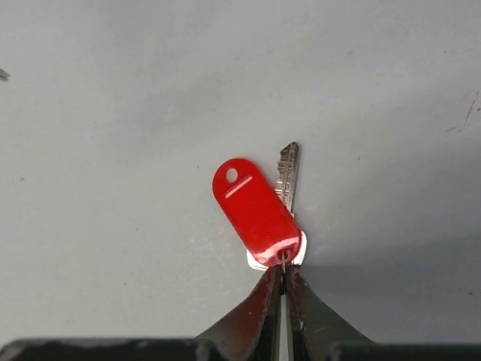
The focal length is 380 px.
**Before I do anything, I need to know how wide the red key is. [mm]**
21 mm

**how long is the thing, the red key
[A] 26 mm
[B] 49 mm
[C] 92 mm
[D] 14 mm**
[B]

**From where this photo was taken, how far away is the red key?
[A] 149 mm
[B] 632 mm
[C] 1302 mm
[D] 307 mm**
[A]

